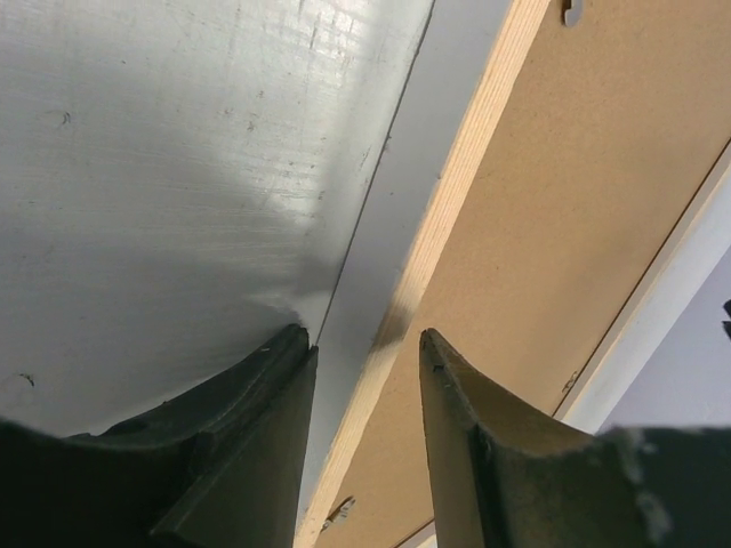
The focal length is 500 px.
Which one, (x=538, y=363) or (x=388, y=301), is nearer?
(x=388, y=301)

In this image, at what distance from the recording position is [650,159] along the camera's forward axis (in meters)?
0.264

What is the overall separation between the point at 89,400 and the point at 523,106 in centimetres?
14.6

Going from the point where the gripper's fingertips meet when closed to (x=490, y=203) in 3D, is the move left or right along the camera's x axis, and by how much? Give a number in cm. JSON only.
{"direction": "right", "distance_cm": 4.5}

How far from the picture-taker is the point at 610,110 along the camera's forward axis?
0.201 meters

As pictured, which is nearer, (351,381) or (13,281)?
(13,281)

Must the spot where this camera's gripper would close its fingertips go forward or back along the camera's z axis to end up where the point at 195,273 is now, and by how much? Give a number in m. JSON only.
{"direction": "back", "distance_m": 0.034}

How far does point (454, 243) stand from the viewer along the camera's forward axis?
17.1 centimetres

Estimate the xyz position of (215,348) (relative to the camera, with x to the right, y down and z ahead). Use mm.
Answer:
(-40, 20, 131)

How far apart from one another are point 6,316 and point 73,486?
0.216 feet

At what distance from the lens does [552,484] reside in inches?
1.56

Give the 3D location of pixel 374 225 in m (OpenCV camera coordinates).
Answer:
(0.003, -0.013, 0.138)

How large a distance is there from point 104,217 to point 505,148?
0.395 feet

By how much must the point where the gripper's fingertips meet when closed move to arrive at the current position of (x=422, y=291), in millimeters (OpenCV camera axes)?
(17, -14, -5)

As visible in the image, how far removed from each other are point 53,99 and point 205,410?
5.5 cm

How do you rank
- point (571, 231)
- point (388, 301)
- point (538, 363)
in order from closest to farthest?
1. point (388, 301)
2. point (571, 231)
3. point (538, 363)

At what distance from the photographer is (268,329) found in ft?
0.464

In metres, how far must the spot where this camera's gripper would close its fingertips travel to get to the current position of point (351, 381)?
0.014

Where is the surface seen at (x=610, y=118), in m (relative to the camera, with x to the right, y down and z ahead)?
(0.104, -0.066, 0.205)

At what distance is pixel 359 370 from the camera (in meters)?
0.148

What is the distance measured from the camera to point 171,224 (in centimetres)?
10.4

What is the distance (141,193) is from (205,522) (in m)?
0.062

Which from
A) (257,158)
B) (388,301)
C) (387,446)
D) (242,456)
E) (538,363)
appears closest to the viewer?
(242,456)

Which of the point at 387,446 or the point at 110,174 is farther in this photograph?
the point at 387,446

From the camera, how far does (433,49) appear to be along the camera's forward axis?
120 mm

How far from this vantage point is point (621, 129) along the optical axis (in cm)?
21.8

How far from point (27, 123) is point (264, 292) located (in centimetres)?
6.7
